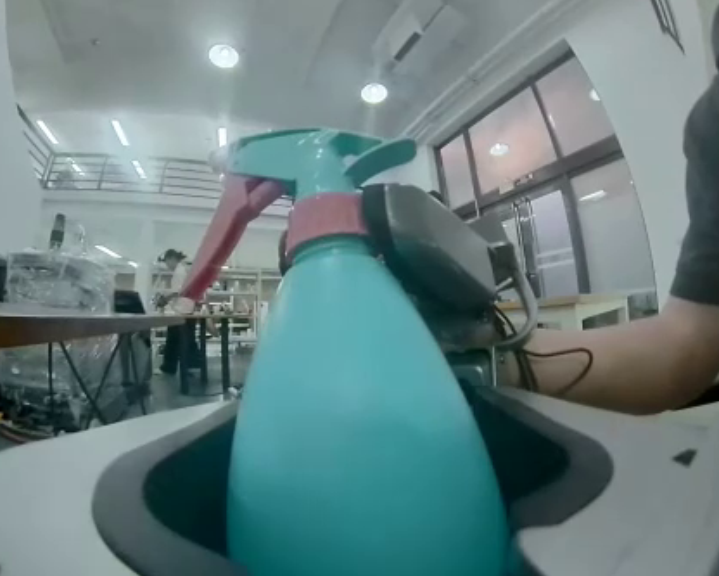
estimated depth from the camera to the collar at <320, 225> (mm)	79
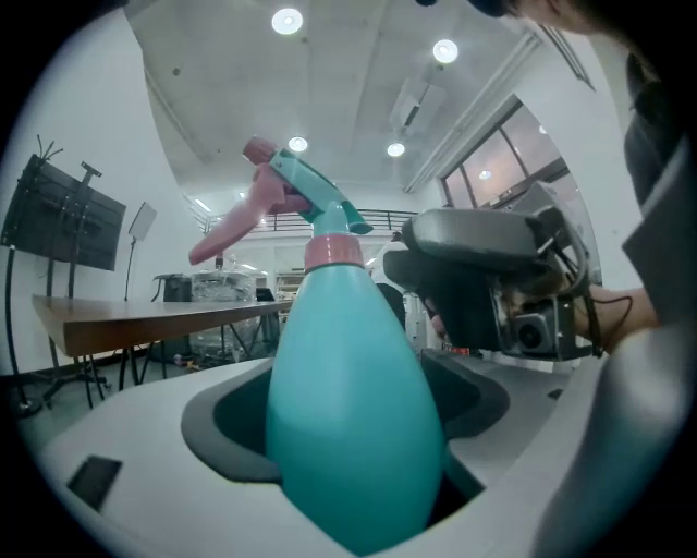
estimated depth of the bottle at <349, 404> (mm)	43
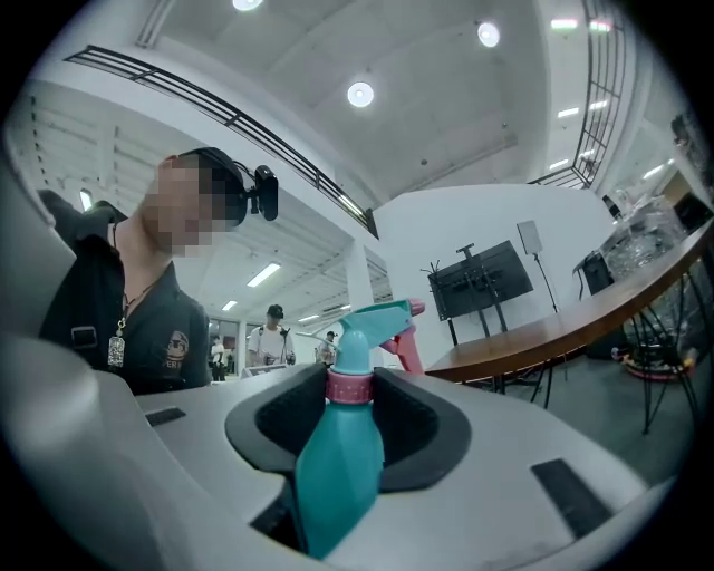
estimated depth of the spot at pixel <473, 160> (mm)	3359
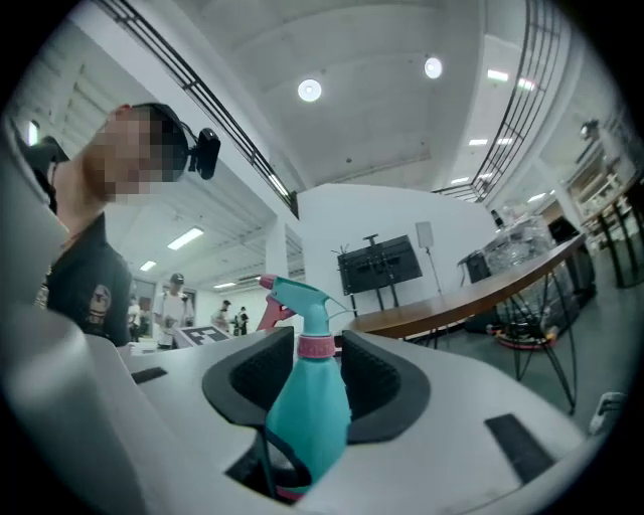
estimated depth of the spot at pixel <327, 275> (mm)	2446
